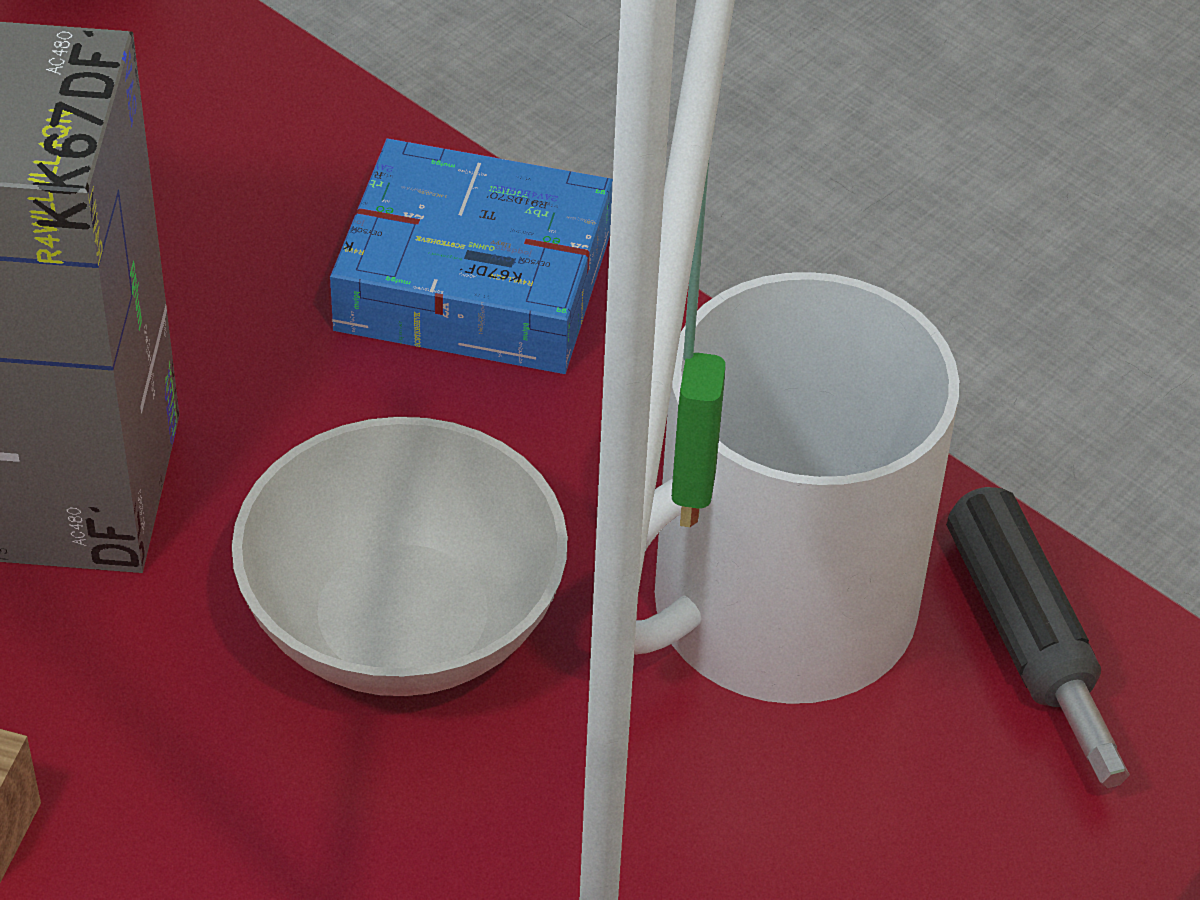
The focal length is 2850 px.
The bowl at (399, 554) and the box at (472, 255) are 11.4 centimetres apart.
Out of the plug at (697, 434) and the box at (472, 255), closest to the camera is the plug.
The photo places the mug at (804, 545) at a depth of 81.0 centimetres.
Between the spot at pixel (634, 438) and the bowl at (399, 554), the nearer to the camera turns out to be the spot at pixel (634, 438).
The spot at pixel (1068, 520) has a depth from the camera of 173.6 centimetres.
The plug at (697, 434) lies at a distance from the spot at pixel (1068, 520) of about 106.1 centimetres.
